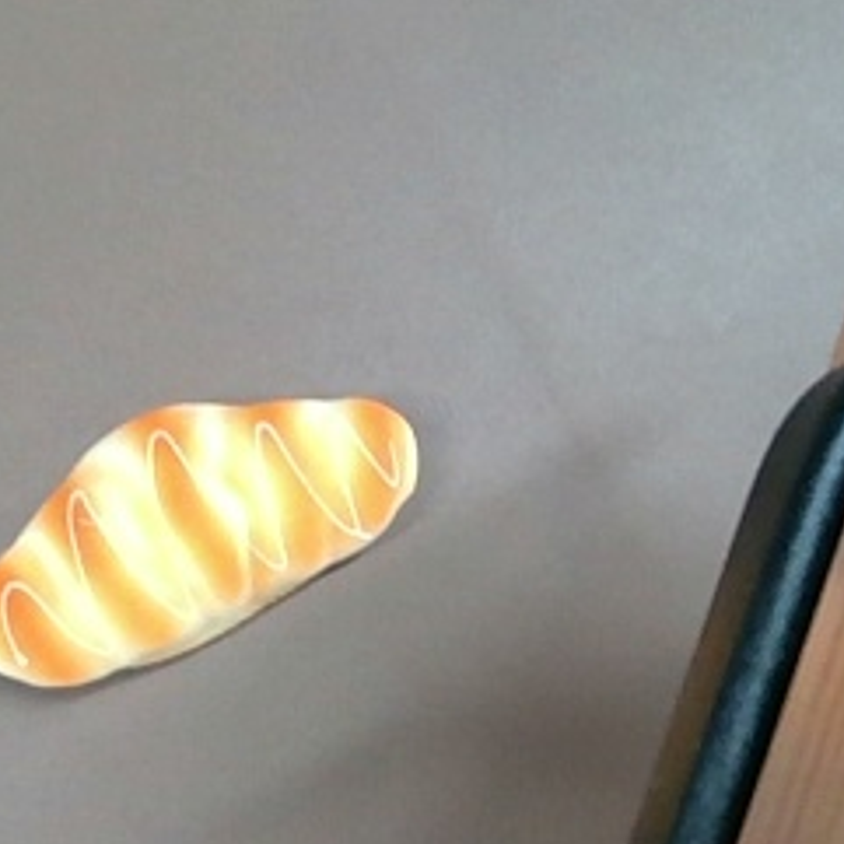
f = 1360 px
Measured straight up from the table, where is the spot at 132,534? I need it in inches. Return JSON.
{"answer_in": 1.3}
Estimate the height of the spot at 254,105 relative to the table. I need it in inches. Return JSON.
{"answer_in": 0.0}
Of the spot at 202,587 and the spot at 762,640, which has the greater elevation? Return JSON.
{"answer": "spot at 762,640"}
